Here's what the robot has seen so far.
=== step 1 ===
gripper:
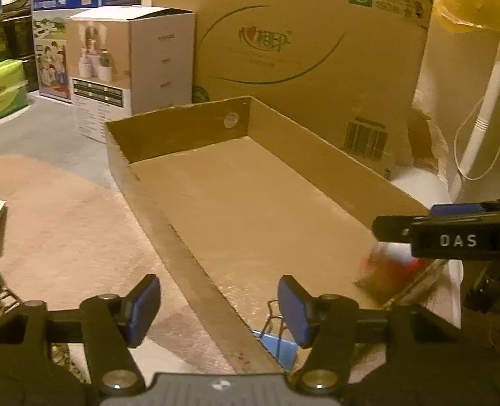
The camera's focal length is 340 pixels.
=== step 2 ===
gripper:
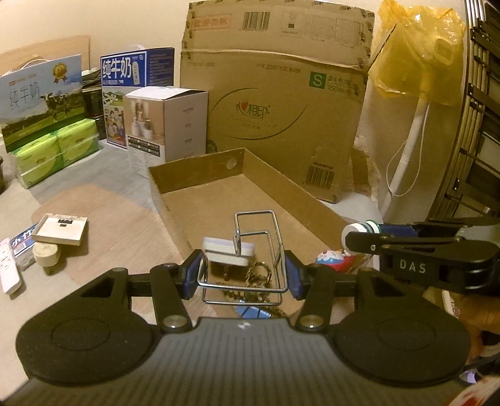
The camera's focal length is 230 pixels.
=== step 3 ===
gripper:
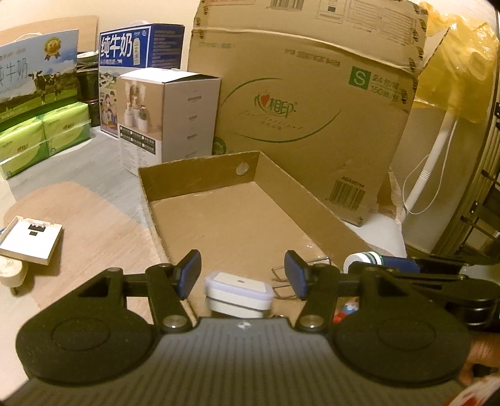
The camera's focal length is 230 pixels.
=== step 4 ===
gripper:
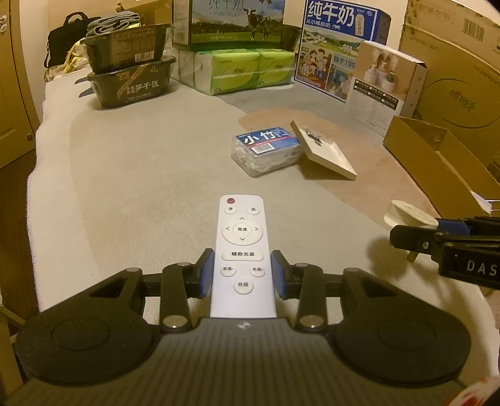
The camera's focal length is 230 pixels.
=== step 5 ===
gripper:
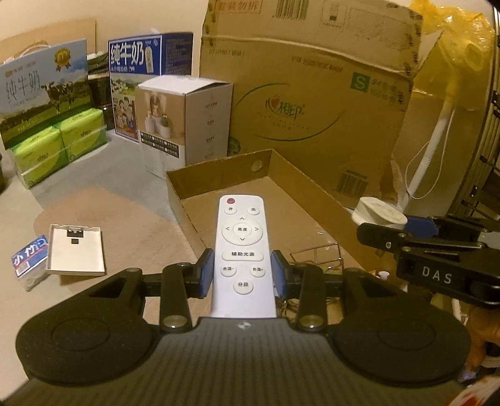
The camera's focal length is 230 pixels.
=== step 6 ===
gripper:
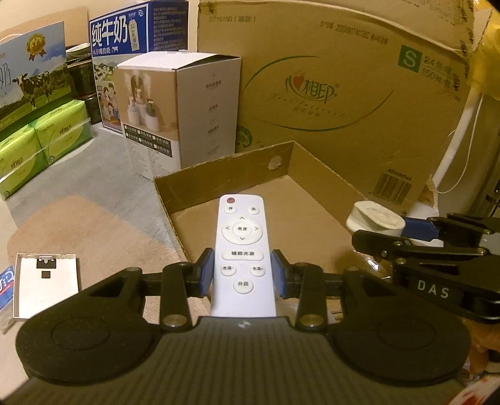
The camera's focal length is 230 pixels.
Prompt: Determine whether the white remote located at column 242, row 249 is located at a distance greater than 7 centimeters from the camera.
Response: Yes

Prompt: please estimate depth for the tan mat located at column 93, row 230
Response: ~26.5 centimeters

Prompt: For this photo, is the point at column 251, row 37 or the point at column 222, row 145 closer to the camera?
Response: The point at column 251, row 37

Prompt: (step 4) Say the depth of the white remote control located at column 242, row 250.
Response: ~15.2 centimeters

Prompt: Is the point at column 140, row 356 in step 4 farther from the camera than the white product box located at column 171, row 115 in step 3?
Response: No

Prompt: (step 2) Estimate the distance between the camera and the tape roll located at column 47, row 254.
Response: ~23.3 centimeters

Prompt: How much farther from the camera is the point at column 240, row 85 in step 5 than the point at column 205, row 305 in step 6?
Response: 19.5 centimeters

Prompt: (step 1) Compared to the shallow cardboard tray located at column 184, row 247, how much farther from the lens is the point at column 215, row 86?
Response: ~26.0 centimeters

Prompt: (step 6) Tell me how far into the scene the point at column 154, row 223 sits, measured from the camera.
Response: ~28.7 centimeters

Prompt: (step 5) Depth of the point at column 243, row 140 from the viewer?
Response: ~46.7 centimeters

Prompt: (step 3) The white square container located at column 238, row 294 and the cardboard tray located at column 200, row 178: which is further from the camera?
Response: The cardboard tray

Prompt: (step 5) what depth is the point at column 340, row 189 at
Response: ~42.1 centimeters

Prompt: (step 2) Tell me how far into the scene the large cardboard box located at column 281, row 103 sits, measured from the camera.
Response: ~41.0 centimeters

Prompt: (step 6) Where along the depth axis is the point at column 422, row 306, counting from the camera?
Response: ~5.4 centimeters

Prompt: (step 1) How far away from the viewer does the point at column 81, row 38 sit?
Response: ~36.9 centimeters

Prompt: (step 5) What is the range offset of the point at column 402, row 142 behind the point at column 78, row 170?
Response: ~35.3 centimeters

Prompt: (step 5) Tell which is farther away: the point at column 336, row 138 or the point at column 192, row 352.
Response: The point at column 336, row 138

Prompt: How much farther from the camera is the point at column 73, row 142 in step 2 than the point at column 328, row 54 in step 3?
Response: 21.6 centimeters

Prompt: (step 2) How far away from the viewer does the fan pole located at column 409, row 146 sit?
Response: ~69.6 centimeters

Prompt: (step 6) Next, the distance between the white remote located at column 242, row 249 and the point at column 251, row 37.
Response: ~28.5 centimeters

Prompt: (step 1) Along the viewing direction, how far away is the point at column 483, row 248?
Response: ~14.3 centimeters

